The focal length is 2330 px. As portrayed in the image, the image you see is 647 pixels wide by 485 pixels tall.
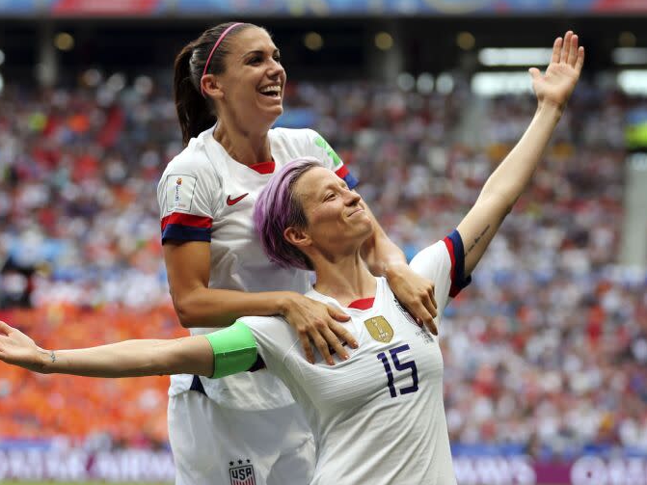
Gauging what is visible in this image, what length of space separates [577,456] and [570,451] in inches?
6.0

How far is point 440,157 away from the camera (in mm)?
52434

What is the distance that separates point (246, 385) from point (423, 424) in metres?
2.10

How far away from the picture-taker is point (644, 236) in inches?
1945

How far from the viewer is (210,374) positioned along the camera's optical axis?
7.29m

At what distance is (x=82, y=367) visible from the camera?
22.6 feet

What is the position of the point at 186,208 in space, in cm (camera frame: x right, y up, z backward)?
(-51, 13, -872)

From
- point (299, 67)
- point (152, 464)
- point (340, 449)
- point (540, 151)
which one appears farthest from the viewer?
point (299, 67)

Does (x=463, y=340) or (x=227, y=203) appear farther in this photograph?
(x=463, y=340)

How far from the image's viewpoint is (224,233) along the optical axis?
898 cm

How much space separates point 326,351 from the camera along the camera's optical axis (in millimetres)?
7221

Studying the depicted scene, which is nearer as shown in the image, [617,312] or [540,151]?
[540,151]

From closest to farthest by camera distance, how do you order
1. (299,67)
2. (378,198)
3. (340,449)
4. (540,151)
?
1. (340,449)
2. (540,151)
3. (378,198)
4. (299,67)

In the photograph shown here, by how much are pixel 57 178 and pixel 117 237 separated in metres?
4.72

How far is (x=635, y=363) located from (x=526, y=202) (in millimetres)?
9926

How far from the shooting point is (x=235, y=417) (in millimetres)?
9328

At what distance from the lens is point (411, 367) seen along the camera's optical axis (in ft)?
24.0

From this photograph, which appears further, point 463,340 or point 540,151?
point 463,340

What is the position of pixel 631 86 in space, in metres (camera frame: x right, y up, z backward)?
(8.34, 4.23, -63.05)

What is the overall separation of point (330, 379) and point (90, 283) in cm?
3630

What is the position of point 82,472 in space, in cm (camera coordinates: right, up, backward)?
(-405, -387, -3919)

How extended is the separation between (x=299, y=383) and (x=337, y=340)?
0.82ft

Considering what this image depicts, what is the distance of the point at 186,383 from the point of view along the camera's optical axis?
9.48 meters
